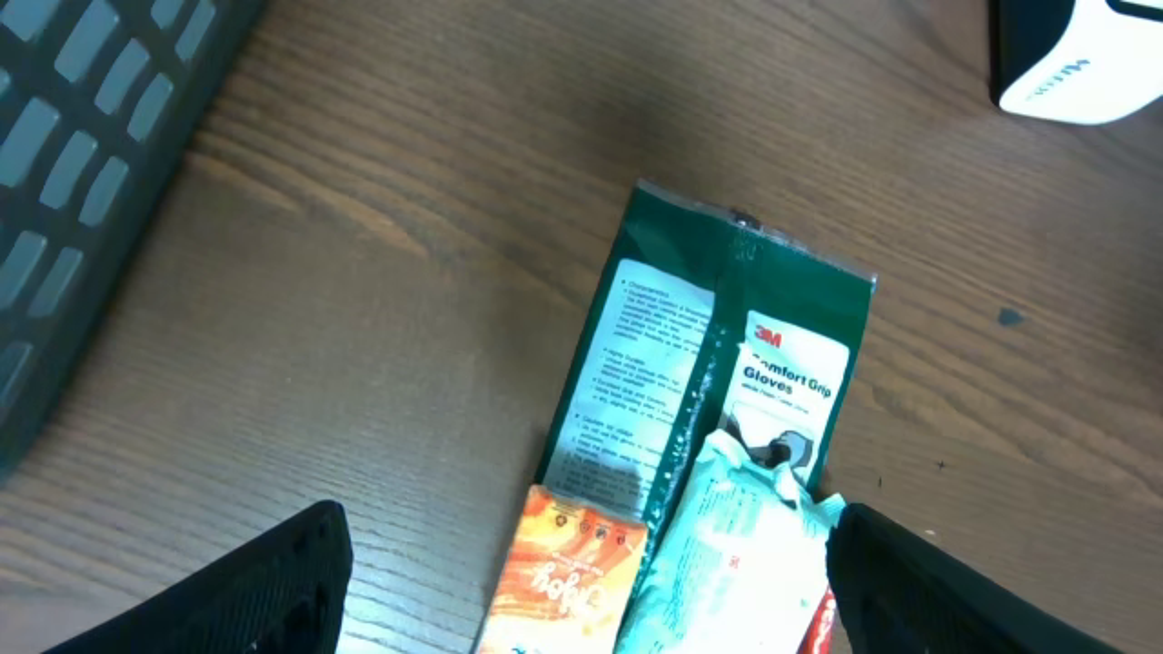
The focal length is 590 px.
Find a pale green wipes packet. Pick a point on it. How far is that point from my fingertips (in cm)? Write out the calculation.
Where the fingertips would meet: pixel (579, 536), depth ≈ 9.5 cm
Pale green wipes packet: pixel (733, 591), depth ≈ 24.5 cm
Ahead = object depth − fingertip depth = 24.5 − 9.5 = 15.0 cm
Right of the fingertips ≈ 6.2 cm
Down from the fingertips ≈ 7.6 cm
Total distance = √(ahead² + right² + down²) = √(15.0² + 6.2² + 7.6²) = 17.9 cm
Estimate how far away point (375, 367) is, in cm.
26.8
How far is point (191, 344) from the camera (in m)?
0.256
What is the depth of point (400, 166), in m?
0.282
